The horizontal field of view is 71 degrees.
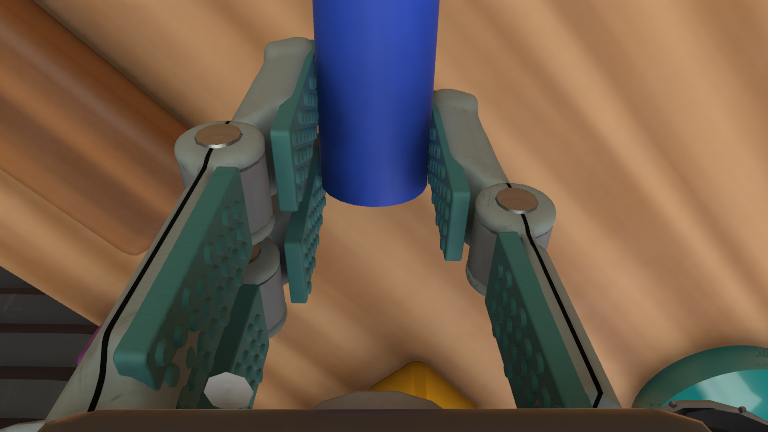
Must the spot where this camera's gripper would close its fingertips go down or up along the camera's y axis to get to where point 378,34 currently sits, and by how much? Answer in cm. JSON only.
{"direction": "up", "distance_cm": 2.2}

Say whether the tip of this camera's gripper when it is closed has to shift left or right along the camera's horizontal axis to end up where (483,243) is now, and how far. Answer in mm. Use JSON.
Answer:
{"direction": "right", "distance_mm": 21}

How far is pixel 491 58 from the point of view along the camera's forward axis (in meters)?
0.221

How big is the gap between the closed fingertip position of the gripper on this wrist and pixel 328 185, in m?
0.014

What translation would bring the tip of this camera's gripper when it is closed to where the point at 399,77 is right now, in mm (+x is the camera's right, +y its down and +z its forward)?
(6, -14, -17)

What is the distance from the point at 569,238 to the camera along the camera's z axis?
0.871 ft

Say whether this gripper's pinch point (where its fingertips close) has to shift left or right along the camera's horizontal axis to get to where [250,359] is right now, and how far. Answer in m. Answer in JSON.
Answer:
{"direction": "left", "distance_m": 0.022}

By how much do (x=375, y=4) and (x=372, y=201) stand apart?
1.77 inches

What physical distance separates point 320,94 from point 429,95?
25 millimetres

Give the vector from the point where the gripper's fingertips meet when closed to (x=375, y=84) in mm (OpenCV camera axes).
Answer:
(1, -13, -17)

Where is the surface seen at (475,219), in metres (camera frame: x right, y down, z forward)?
(0.017, 0.001, 0.102)

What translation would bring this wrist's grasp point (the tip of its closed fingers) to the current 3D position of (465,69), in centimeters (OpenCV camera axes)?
(3.6, -4.6, 9.1)

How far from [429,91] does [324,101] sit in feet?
0.079

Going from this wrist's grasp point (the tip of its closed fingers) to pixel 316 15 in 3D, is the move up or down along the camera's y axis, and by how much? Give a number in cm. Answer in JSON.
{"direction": "up", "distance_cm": 2.8}

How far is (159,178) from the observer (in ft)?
0.708

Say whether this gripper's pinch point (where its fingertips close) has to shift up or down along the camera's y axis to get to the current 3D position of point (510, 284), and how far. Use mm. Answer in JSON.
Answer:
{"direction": "down", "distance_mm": 26}

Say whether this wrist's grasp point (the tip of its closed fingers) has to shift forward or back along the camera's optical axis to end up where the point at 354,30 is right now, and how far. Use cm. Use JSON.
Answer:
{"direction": "back", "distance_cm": 2.3}

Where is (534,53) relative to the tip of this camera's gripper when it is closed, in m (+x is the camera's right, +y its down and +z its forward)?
(0.064, -0.051, 0.088)

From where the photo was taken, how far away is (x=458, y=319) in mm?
293

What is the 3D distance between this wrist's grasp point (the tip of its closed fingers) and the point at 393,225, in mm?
132
